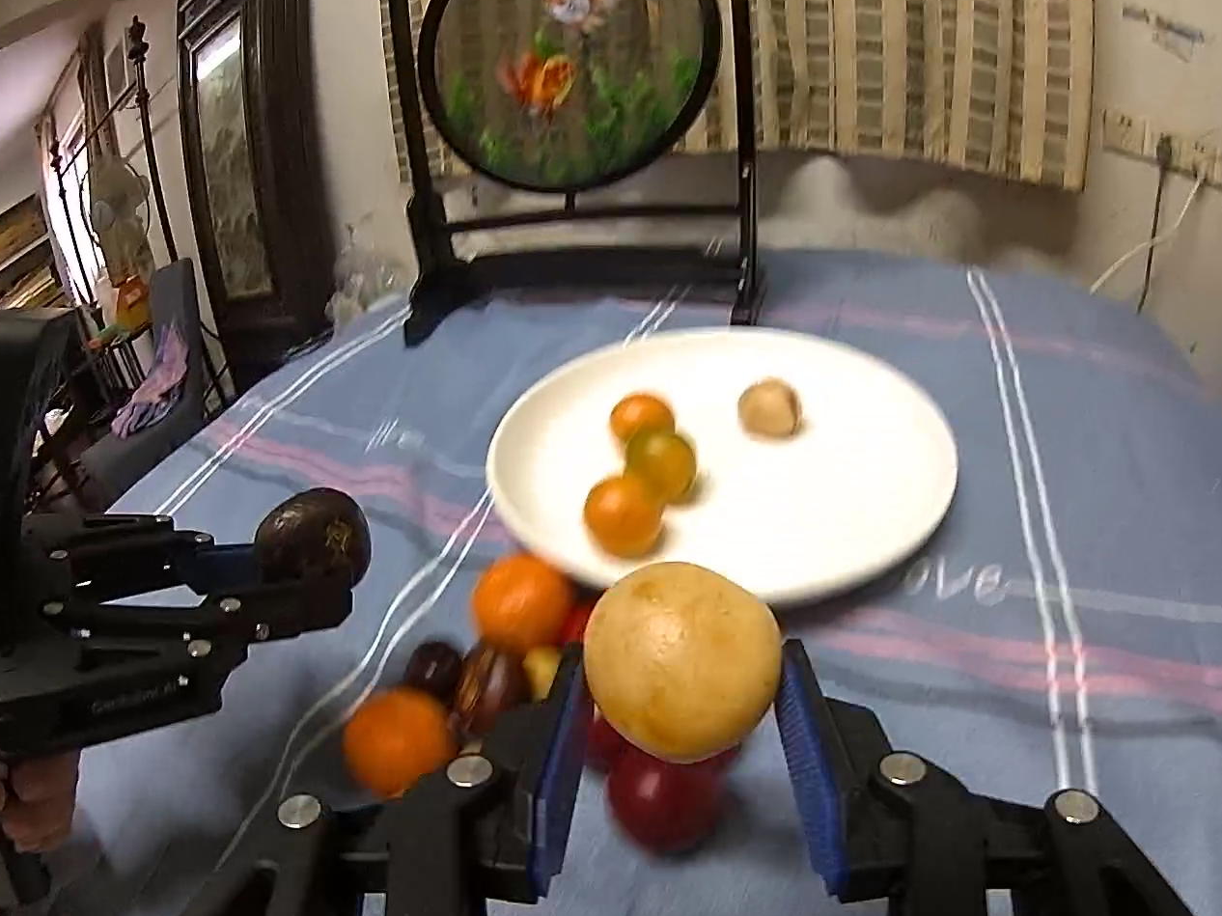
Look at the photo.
Depth-wise, which is further back, the smooth orange fruit at pixel (x=521, y=598) or the white plate?
Answer: The white plate.
What is the depth value of the tan round fruit at pixel (x=682, y=654)? Roughly is fine.
Answer: 10 centimeters.
What's the actual width across the tan round fruit at pixel (x=682, y=654)? Roughly is fine.
Answer: 4 centimeters.
